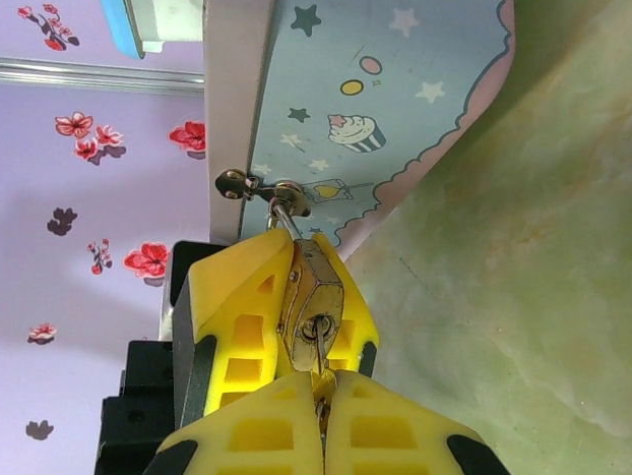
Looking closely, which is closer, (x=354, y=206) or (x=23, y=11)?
(x=354, y=206)

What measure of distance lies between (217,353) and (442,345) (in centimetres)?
11.6

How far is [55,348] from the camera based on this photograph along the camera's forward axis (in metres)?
0.707

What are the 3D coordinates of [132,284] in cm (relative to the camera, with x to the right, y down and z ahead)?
(-35.4, 9.0, 75.8)

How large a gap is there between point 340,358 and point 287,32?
0.316 feet

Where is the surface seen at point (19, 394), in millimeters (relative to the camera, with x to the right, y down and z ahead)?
(-516, 273, 680)

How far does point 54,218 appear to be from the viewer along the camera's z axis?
751mm

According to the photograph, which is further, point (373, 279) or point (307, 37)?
point (373, 279)

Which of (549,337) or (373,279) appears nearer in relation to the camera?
(549,337)

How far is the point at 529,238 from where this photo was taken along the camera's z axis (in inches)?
5.23

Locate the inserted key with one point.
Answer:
(321, 358)

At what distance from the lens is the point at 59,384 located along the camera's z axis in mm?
696

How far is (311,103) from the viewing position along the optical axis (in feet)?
0.364

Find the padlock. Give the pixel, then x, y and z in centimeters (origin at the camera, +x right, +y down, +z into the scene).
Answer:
(314, 287), at (0.0, 1.3, 10.3)

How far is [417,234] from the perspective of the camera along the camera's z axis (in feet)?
0.684

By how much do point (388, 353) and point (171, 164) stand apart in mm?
710

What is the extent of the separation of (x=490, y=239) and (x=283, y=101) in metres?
0.095

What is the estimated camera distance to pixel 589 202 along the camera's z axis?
11.1 cm

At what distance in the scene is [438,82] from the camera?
0.102 m
